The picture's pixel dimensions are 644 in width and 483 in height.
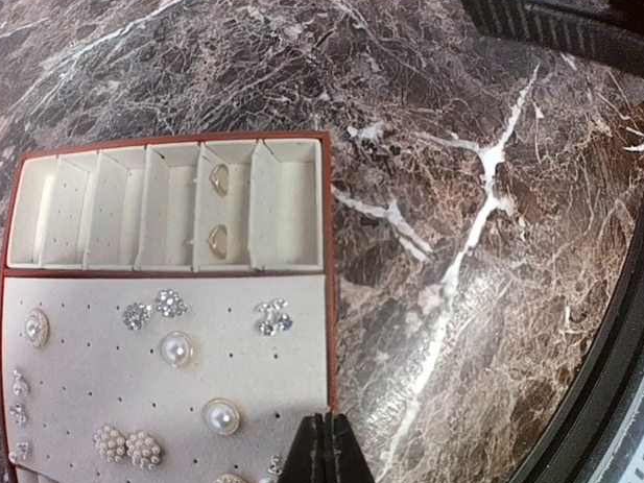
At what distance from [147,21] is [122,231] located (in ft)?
0.470

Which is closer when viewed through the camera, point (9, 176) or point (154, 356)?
point (154, 356)

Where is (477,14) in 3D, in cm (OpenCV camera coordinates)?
(3.9, -5.6, 7.1)

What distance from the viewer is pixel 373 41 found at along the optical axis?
0.186m

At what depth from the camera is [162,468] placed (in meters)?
0.104

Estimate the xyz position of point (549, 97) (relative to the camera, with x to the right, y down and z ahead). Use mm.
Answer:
(150, -94, 190)

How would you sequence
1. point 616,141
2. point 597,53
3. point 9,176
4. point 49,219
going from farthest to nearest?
1. point 616,141
2. point 9,176
3. point 49,219
4. point 597,53

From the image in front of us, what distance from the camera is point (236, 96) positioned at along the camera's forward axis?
0.561 feet

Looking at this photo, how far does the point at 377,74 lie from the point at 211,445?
19.1 cm

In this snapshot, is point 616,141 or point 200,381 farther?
point 616,141

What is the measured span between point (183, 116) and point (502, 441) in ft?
0.749

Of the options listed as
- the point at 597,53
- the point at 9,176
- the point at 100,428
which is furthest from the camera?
the point at 9,176

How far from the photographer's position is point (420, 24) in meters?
0.194

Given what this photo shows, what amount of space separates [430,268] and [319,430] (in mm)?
97

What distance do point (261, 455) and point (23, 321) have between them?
0.376 ft

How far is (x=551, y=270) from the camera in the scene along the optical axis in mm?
162

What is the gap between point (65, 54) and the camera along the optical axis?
17.3 centimetres

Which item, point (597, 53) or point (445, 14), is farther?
point (445, 14)

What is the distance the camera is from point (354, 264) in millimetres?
156

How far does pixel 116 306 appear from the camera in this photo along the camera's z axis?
117 mm

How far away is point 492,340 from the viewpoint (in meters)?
0.152

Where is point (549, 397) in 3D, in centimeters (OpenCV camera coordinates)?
(11.7, 8.1, 14.7)

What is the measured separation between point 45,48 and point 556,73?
36.2 centimetres
